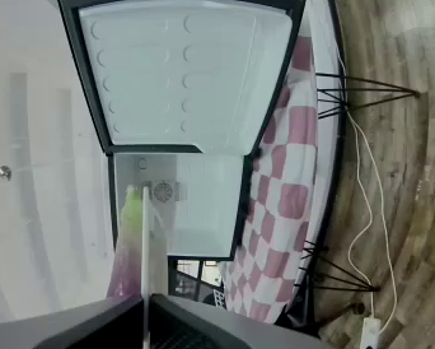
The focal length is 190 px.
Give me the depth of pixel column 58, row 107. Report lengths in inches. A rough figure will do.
117
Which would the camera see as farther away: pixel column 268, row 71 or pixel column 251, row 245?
pixel column 251, row 245
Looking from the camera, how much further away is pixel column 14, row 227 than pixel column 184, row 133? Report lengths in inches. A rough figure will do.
52
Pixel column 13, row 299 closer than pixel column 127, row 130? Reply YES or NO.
NO
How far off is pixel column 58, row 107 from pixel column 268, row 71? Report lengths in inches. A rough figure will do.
167
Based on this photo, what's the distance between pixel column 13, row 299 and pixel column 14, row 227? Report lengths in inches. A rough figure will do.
53
